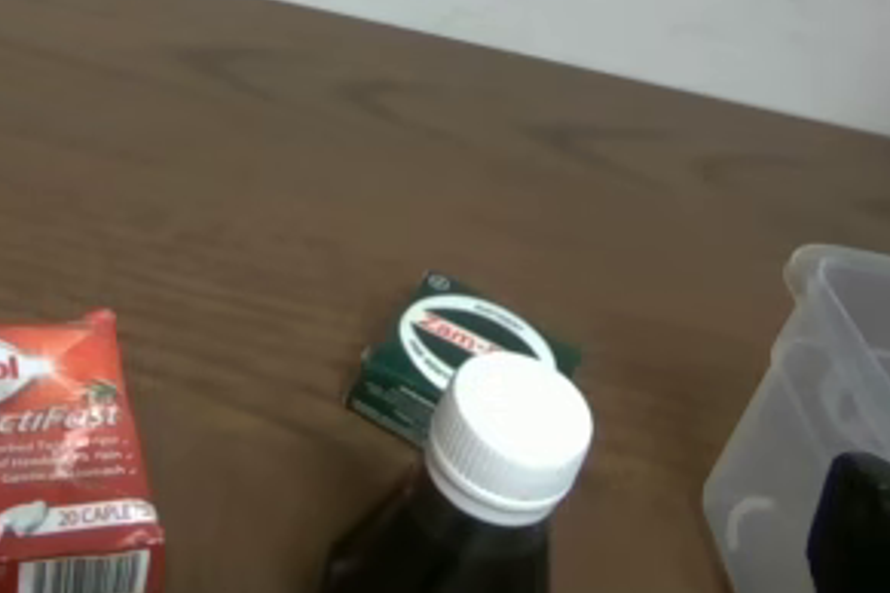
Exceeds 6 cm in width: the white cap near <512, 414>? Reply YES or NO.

NO

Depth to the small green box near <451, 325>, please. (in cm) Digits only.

34.8

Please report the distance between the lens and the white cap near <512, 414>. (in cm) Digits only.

19.5

